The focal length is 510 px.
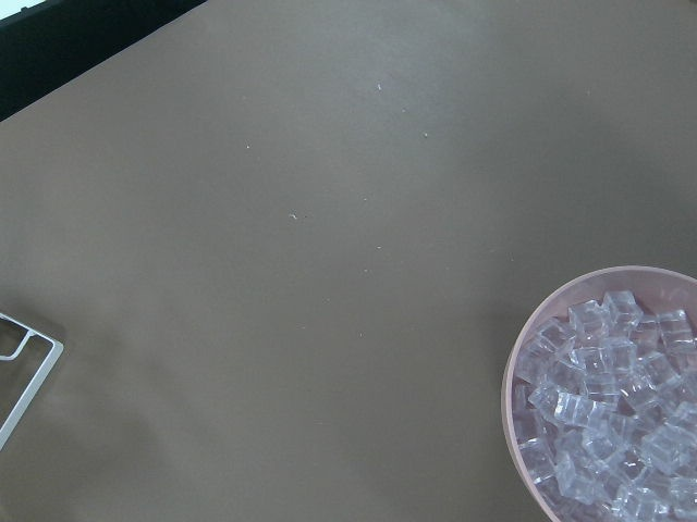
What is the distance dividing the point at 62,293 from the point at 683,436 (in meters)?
0.503

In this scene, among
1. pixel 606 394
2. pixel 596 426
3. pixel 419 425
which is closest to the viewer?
pixel 596 426

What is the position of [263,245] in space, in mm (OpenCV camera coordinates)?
(-78, -17, 459)

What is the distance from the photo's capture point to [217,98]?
509 millimetres

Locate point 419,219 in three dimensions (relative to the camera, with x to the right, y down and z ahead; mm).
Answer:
(65, -41, 469)

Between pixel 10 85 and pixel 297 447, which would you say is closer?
pixel 297 447

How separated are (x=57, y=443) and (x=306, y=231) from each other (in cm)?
26.8

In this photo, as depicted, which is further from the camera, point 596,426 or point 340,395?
point 340,395

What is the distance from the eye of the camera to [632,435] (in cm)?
36.0

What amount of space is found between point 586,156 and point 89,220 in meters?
0.474

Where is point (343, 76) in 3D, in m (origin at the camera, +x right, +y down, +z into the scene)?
(-0.006, -0.192, 0.519)

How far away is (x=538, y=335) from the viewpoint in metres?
0.384

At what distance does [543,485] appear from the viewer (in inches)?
13.15

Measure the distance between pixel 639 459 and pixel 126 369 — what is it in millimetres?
397

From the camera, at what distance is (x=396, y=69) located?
0.522 metres

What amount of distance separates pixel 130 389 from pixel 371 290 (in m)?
0.218

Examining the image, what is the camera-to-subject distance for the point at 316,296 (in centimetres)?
44.4

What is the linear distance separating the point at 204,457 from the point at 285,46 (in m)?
0.406

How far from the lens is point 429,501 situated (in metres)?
0.393

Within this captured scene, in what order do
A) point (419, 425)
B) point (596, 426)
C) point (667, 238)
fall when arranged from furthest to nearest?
1. point (667, 238)
2. point (419, 425)
3. point (596, 426)

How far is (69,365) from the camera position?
42.4 cm

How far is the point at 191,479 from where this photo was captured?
1.302 ft

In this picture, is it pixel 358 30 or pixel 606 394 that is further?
pixel 358 30
